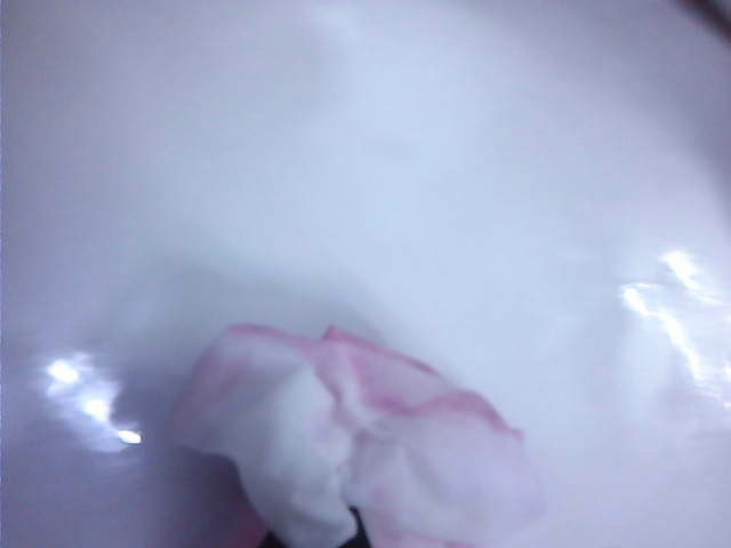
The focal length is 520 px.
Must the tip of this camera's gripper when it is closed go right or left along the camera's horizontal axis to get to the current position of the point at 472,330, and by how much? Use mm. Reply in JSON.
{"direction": "right", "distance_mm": 36}

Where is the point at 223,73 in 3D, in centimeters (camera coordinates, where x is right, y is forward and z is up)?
(-3.9, 13.4, 5.2)

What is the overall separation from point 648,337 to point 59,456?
0.157 meters

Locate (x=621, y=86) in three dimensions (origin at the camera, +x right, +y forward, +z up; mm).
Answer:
(82, 172, 63)

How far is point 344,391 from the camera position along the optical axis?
9.3 centimetres

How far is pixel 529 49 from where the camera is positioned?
0.538 ft

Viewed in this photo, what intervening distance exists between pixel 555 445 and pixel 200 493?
92 millimetres

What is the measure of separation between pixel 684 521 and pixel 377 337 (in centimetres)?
10.5

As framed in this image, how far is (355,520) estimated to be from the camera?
0.082 meters

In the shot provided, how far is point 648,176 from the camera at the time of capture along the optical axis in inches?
6.64

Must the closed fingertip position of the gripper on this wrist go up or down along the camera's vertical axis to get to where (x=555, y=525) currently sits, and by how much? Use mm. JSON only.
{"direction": "down", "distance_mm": 28}

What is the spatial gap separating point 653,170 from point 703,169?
0.021m

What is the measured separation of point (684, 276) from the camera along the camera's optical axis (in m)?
0.166

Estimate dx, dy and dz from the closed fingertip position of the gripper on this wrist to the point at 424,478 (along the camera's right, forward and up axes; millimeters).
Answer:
(18, 2, 0)

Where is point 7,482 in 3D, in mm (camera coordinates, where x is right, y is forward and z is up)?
(-74, 105, -42)

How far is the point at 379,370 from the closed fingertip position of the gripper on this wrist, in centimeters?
2.3

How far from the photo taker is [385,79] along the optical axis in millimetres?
147

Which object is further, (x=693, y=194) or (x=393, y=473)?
(x=693, y=194)

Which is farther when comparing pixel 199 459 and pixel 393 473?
pixel 199 459

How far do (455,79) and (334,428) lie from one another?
0.110 metres

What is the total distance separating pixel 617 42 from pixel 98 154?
0.536 feet

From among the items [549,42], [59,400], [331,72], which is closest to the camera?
[59,400]

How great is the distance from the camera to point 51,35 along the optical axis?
4.84 inches

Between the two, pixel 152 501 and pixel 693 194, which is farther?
pixel 693 194

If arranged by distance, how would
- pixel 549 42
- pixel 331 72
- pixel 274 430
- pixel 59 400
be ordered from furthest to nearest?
pixel 549 42, pixel 331 72, pixel 59 400, pixel 274 430

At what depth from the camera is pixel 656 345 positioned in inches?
6.20

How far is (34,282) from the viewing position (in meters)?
0.113
